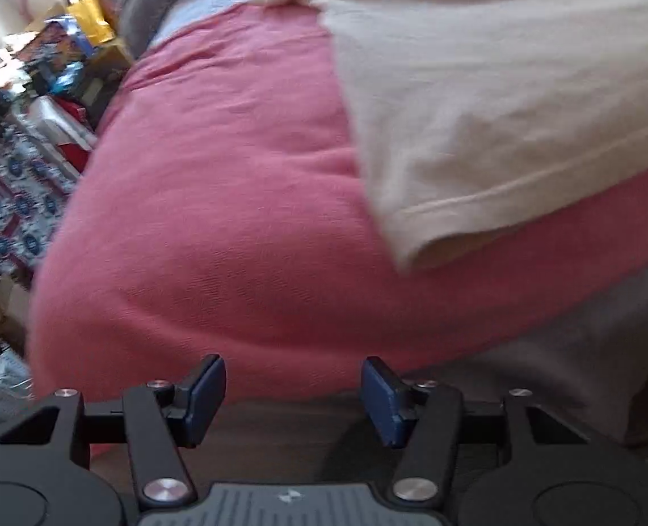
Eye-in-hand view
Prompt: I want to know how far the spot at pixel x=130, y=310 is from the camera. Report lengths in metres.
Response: 0.171 m

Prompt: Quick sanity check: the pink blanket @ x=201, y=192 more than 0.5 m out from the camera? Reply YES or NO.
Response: NO

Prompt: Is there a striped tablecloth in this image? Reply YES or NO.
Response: NO

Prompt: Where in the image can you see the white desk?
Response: This image doesn't seem to have a white desk in it.

